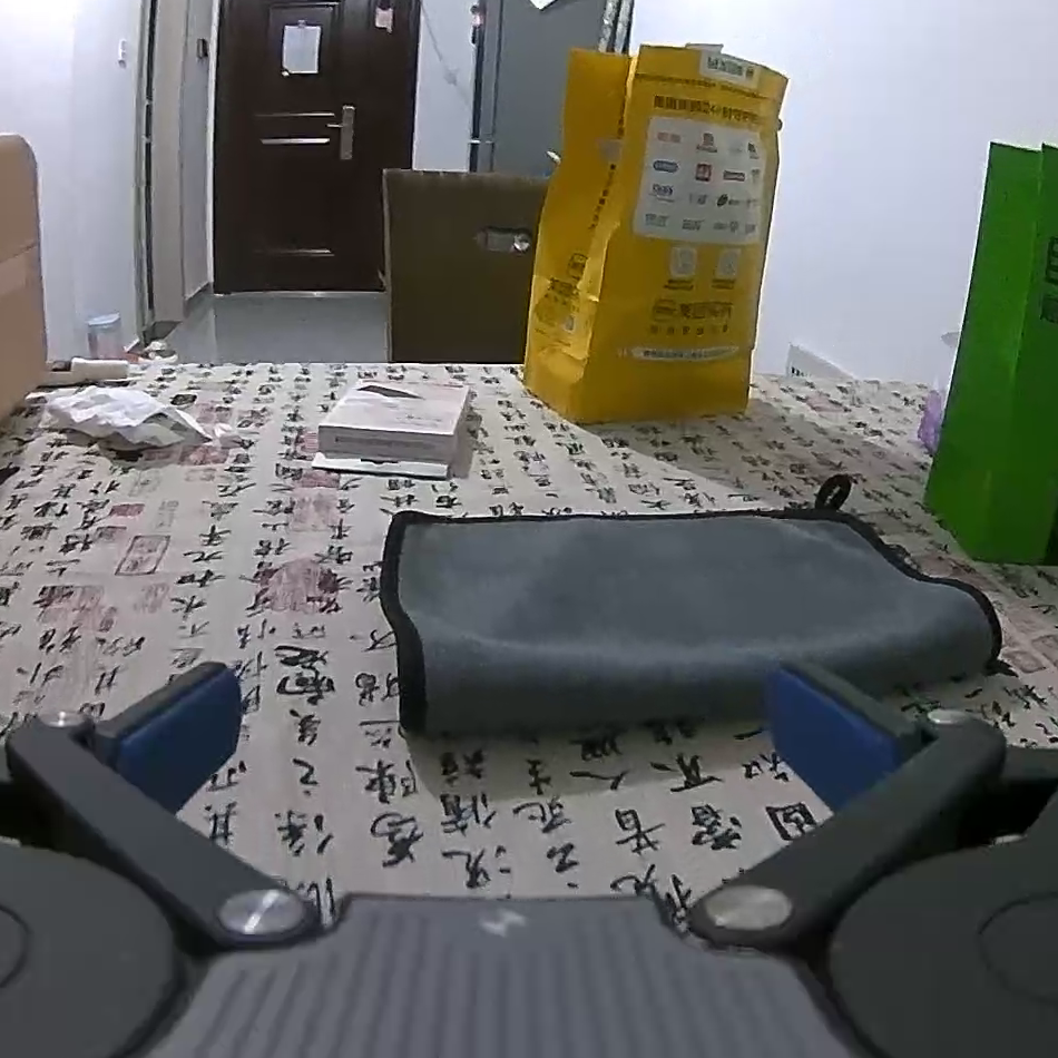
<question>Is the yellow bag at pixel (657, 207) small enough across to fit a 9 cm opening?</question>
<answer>Nope</answer>
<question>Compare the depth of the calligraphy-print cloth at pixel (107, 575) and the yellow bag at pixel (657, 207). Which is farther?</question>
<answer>The yellow bag</answer>
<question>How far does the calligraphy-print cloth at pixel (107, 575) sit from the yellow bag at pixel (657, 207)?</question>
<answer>Around 18.3 in</answer>
